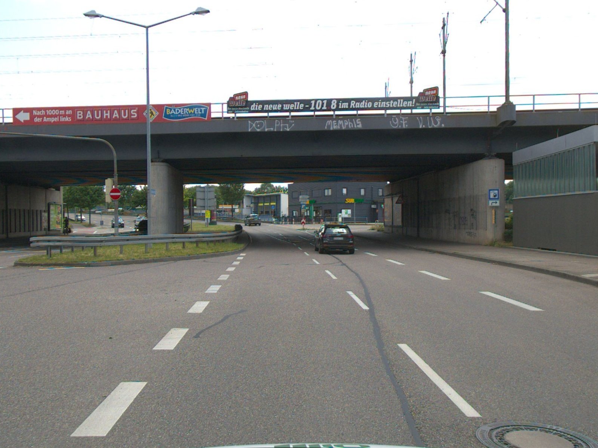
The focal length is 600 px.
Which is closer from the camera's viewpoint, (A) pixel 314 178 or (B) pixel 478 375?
(B) pixel 478 375

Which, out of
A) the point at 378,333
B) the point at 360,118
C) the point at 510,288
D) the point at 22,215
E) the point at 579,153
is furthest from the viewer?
the point at 22,215

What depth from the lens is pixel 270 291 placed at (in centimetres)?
1374

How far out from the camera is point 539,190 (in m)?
29.4

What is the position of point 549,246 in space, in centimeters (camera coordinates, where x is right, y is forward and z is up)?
(1162, 2824, -101)

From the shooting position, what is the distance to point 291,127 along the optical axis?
34419mm

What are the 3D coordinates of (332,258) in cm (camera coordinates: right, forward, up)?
(149, 2699, -146)

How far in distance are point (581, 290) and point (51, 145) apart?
32980 millimetres

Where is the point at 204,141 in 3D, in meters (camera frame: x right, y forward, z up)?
(-5.84, 37.07, 4.83)

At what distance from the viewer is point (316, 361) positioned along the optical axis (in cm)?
684

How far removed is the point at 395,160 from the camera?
39.8 metres

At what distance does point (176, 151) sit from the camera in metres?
37.2

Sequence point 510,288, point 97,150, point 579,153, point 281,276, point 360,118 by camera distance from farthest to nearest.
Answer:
point 97,150, point 360,118, point 579,153, point 281,276, point 510,288

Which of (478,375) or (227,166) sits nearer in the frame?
(478,375)

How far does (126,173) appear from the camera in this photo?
4751 centimetres

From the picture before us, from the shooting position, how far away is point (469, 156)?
37.6 metres

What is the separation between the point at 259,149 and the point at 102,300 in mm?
25563

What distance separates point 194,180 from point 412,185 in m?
19.5

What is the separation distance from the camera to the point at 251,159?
3768cm

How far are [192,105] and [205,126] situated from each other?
4.56 feet

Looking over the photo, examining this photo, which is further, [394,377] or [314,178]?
[314,178]

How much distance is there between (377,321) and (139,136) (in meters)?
28.4

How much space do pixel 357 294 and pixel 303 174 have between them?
1457 inches
